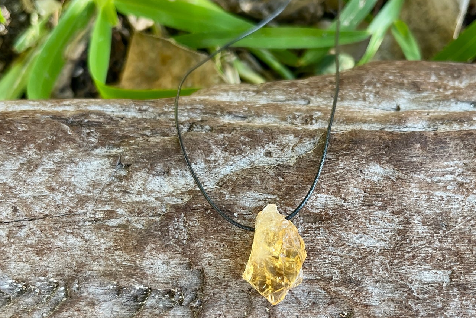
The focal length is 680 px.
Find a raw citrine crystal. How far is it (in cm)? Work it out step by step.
Pixel: (275, 256)
Edges: (274, 304), (275, 204)
Size in the image = √((275 − 274)² + (304 − 204)²) = 100 px
True size ≈ 2.8 cm
Distance from the camera = focal length × true size / size in the image = 680 × 2.8 / 100 = 19.0 cm
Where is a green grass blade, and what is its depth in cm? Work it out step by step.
Pixel: (275, 38)
Edges: (176, 40), (366, 36)
Size in the image = √((366 − 176)² + (40 − 36)²) = 190 px
True size ≈ 7.8 cm
Distance from the camera = focal length × true size / size in the image = 680 × 7.8 / 190 = 27.9 cm
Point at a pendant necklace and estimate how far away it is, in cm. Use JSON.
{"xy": [270, 223], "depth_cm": 19.2}
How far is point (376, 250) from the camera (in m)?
0.198
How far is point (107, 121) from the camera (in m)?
0.211
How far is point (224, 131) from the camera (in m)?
0.209
